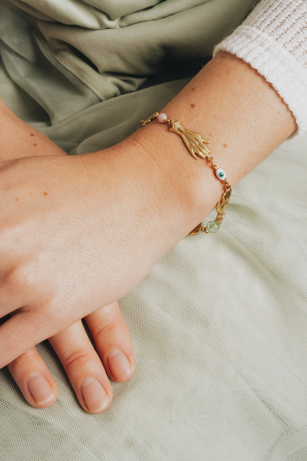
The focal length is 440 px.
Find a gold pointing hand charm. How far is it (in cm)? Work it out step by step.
Pixel: (192, 140)
Edges: (173, 122), (208, 156)
Apparent size = sqrt((208 - 173)^2 + (156 - 122)^2) = 49 px
Physical size: about 2.2 cm
Distance = focal length * physical size / apparent size = 440 * 2.2 / 49 = 19.8 cm
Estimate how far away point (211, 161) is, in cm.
19.8
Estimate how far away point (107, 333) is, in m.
0.207
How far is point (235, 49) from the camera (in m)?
0.202
